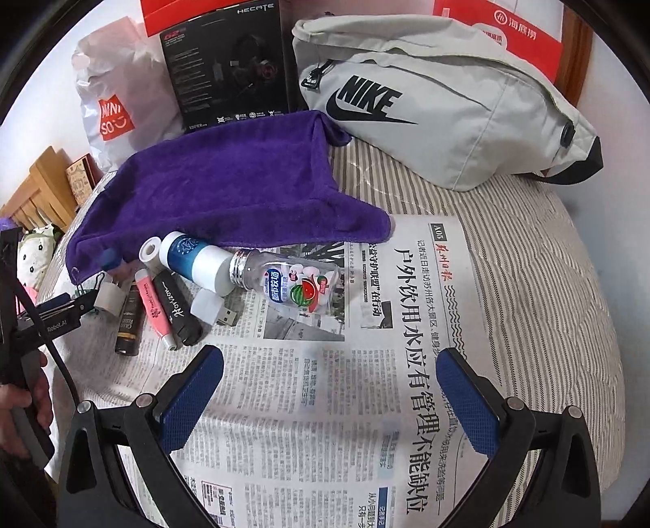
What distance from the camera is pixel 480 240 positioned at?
223 millimetres

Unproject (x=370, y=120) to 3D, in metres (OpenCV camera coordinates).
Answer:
(0.050, -0.192, 0.262)

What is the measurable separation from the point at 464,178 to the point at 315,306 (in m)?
0.224

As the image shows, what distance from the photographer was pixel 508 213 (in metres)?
0.248

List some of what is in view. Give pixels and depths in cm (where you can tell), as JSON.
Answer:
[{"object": "USB stick", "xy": [213, 309], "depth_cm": 17.2}, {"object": "clear candy bottle", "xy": [293, 280]}, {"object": "grey Nike bag", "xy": [439, 106], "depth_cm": 19.0}]

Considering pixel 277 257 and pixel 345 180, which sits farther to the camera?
pixel 345 180

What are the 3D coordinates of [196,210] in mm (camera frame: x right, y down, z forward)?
(-151, -75, 247)

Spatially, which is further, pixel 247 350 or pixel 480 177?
pixel 480 177

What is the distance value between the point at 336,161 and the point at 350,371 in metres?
0.249

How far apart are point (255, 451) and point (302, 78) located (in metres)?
0.469

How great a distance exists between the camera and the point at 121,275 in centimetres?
19.8

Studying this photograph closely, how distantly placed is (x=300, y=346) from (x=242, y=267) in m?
0.071

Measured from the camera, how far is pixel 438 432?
12.9 cm

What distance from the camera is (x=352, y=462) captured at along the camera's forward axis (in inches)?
4.90

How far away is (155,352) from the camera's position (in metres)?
0.168

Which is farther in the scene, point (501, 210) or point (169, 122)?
point (169, 122)

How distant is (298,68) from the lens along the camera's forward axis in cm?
29.9

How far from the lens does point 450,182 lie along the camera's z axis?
0.834ft
